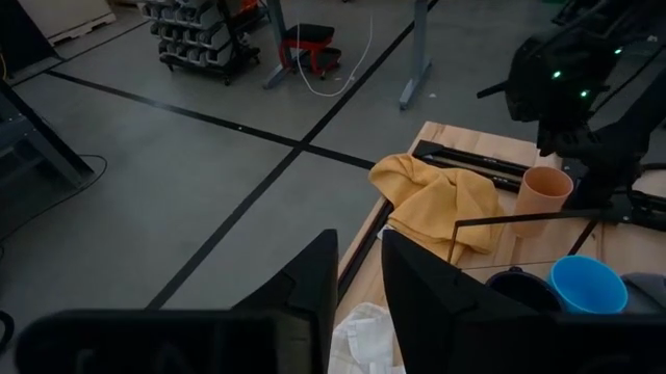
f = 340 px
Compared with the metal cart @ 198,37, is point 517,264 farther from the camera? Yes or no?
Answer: No
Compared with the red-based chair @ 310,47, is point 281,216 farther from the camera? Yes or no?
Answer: No
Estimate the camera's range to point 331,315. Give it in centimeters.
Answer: 8.6 cm
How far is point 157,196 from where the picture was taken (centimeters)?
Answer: 216.5 cm
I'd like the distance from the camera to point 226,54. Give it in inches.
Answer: 126.4 in
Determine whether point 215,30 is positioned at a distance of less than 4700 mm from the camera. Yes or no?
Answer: Yes
